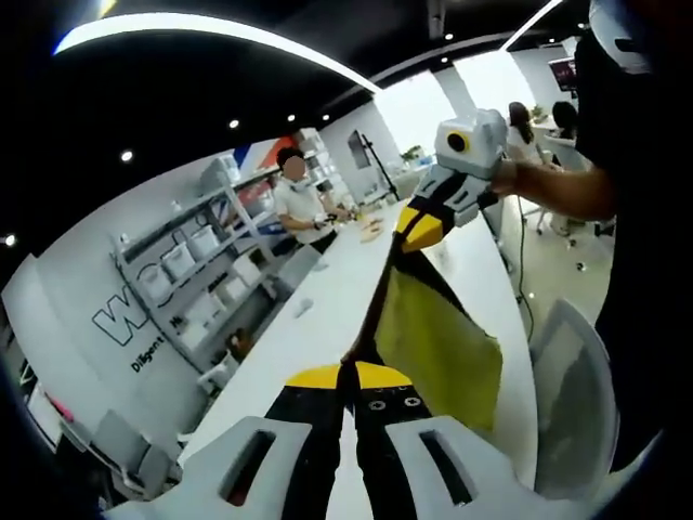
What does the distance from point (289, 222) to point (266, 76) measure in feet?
8.21

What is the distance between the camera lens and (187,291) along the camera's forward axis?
86.22 inches

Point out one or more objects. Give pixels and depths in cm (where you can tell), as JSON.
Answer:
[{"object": "yellow-green garment", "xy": [439, 347]}, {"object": "person", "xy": [298, 206], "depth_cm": 178.5}, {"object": "white chair", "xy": [574, 390]}, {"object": "long white table", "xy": [314, 314], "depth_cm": 109.2}]

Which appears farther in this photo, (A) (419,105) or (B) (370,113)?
(B) (370,113)

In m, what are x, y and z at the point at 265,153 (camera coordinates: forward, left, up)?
(3.828, 1.614, 1.997)

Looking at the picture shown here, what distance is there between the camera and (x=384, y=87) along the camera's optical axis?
4.35 m

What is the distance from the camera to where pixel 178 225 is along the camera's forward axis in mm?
2187

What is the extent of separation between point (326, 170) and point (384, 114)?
6.851 feet

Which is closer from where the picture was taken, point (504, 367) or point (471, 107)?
point (504, 367)

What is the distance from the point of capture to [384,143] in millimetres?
4945

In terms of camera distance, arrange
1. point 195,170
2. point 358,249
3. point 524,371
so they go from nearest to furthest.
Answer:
point 524,371, point 358,249, point 195,170

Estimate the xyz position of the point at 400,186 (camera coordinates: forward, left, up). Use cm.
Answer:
(334.7, -75.5, 109.7)

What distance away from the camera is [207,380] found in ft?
3.87

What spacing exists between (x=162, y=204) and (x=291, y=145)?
318.6 cm

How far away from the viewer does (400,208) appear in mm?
1864

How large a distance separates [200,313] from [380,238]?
1.92m

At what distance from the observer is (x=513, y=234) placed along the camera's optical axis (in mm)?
1971

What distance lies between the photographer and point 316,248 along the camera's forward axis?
6.469 ft
